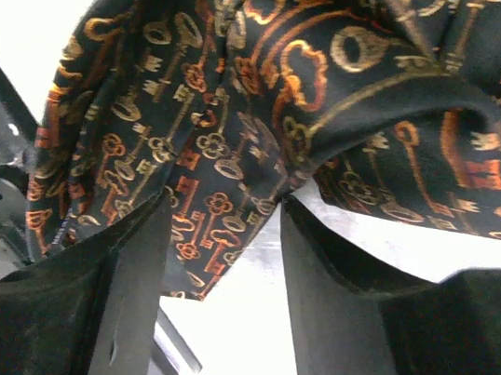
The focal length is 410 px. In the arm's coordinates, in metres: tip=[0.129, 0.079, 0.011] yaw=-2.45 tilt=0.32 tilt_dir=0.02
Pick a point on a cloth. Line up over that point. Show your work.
Cloth: pixel (389, 63)
Where the gripper would land: (225, 199)
Gap right in the picture ≈ 0.042 m
Gap up in the picture ≈ 0.074 m
Picture right, in the arm's axes = (cos(yaw), sin(yaw)) = (cos(-2.45), sin(-2.45)) = (-0.770, -0.638)
Picture up, in the arm's axes = (-sin(yaw), cos(yaw)) = (0.638, -0.770)
Move = gap right · picture right + gap up · picture up = 0.042 · (-0.770, -0.638) + 0.074 · (0.638, -0.770) = (0.015, -0.084) m
Goal = tip + move = (0.129, 0.079) + (0.015, -0.084) = (0.144, -0.005) m
Distance to move = √(0.015² + (-0.084)²) = 0.085 m
Lined up before moving (within 0.02 m)? 0.085 ≥ 0.02, so no
